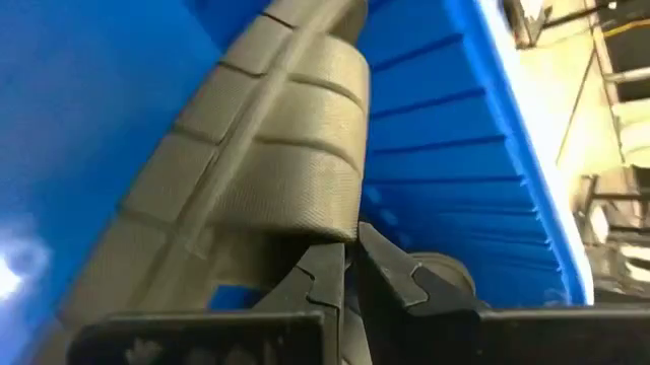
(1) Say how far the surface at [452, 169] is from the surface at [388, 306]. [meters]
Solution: Approximately 0.17 meters
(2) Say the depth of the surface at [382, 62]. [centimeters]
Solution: Approximately 19 centimeters
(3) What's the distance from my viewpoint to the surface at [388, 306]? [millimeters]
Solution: Approximately 71 millimeters
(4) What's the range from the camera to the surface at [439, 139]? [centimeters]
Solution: Approximately 21 centimeters
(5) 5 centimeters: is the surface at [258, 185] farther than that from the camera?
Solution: Yes
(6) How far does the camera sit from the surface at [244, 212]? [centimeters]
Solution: Approximately 10 centimeters
